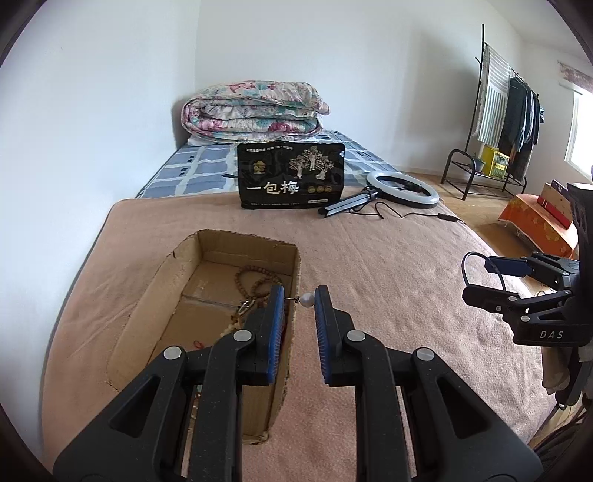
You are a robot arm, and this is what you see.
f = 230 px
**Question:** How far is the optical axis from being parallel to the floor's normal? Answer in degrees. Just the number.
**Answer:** 52

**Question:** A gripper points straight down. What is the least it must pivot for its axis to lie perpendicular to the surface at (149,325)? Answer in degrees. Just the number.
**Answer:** 79

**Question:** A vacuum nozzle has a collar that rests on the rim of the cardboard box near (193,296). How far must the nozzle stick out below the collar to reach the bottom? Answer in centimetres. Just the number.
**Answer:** 5

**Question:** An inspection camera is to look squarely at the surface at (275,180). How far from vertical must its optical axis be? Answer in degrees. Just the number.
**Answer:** 68

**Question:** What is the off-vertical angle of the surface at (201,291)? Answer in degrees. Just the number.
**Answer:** 88

